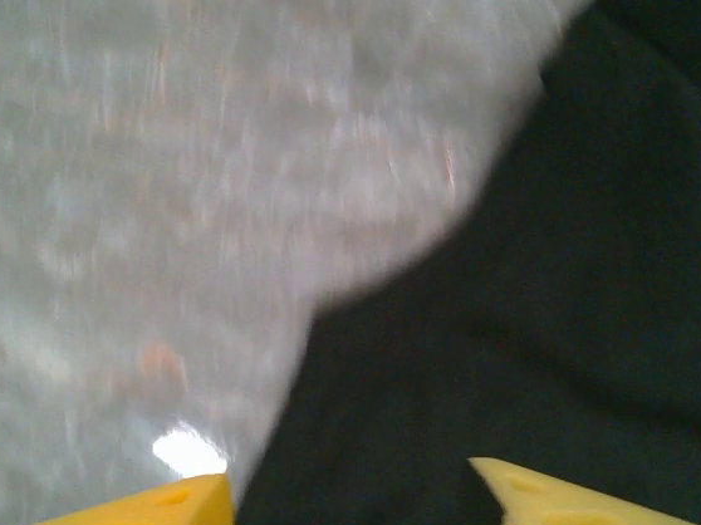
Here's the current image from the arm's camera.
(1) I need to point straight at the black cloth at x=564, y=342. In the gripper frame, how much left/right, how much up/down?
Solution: Right: 8.4 cm, down: 2.4 cm.
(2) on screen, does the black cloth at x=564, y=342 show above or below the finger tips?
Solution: Above.
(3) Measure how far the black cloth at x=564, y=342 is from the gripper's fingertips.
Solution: Roughly 12.9 cm.
